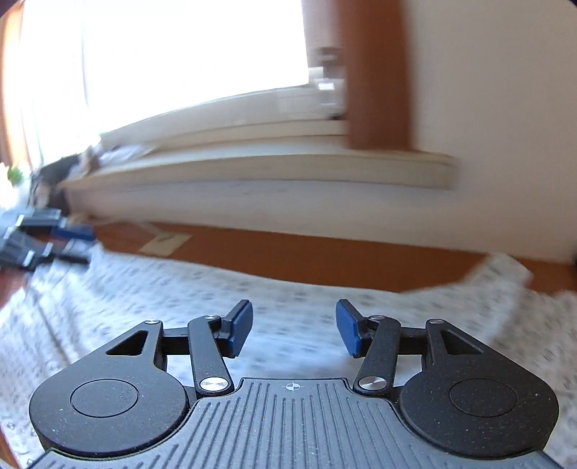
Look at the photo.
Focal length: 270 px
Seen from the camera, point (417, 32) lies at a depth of 16.8 centimetres.
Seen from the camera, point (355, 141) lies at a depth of 24.2 centimetres.
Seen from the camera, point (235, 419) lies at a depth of 4.6 centimetres.
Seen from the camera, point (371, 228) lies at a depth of 29.7 centimetres.
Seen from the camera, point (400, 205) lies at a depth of 27.0 centimetres.
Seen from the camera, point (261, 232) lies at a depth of 35.2 centimetres.
